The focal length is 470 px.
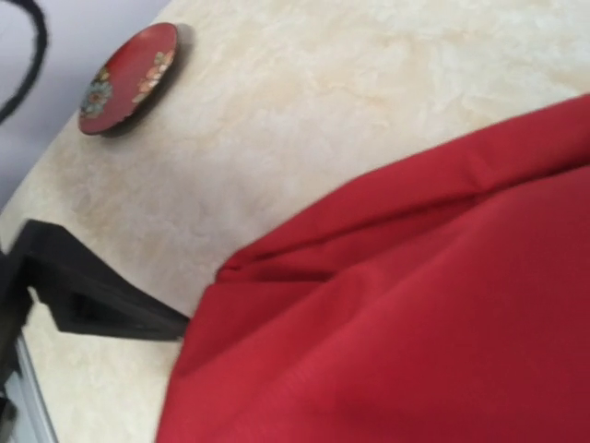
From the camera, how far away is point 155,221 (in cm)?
38.8

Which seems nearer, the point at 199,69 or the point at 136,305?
the point at 136,305

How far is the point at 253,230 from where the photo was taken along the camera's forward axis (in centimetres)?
32.4

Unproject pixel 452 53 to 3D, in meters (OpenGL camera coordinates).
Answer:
(0.111, 0.115, -0.302)

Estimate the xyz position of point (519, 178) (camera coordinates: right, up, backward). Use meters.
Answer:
(0.096, 0.018, -0.185)

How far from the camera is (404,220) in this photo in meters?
0.207

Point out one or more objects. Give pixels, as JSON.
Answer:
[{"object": "black strap", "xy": [40, 53]}, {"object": "bag", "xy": [415, 323]}]

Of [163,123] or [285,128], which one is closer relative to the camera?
[285,128]

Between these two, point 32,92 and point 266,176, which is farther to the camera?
point 32,92

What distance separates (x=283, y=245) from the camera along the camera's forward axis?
0.753ft

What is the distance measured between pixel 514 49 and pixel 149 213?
310mm

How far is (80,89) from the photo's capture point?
2.059 feet

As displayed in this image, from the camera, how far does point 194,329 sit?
179 mm

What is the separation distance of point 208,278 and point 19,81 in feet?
1.486

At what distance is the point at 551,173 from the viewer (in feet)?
0.589

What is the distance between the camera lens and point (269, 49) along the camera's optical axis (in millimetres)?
413

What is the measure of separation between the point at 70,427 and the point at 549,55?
0.436 metres

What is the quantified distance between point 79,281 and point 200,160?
0.705 feet
